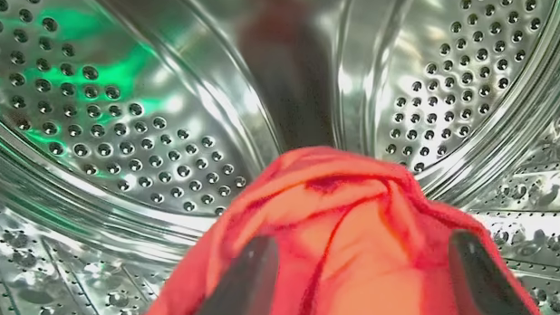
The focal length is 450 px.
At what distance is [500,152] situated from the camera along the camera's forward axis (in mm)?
305

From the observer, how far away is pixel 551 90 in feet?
0.927

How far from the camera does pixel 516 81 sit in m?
0.291

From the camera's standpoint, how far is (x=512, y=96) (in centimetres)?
29.5

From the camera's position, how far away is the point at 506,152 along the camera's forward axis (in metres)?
0.303

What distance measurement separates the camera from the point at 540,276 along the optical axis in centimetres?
23.9
